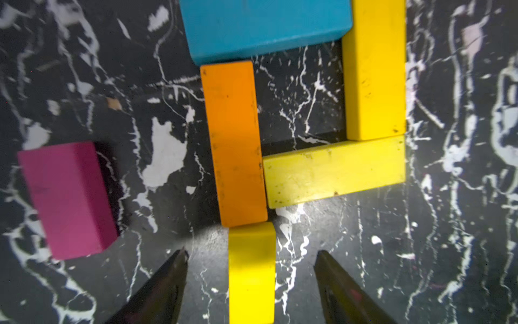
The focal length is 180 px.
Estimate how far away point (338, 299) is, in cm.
7.3
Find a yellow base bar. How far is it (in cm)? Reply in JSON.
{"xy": [313, 173], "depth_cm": 10.8}
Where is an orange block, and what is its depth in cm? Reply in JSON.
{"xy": [227, 80], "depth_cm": 9.7}
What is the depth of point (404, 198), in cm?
13.2
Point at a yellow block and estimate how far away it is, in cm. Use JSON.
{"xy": [375, 42], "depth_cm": 10.0}
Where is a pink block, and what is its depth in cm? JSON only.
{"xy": [62, 171], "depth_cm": 9.7}
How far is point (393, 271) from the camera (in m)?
0.139
